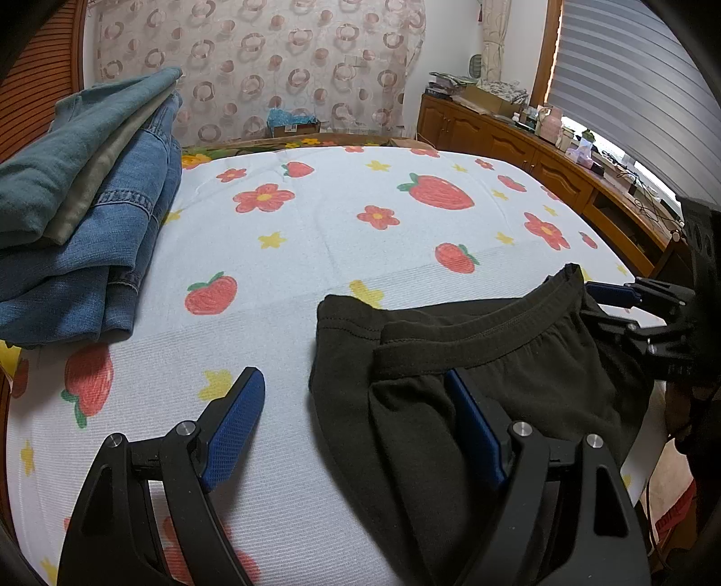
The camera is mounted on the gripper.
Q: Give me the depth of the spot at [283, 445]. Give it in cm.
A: 9.9 centimeters
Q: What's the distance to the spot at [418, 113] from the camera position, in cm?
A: 170.0 centimeters
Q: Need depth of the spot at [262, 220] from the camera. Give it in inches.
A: 7.7 inches
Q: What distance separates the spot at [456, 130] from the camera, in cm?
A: 146.2 centimeters
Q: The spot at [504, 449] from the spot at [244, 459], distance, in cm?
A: 9.3 centimeters
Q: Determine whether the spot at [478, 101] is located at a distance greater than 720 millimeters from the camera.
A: yep
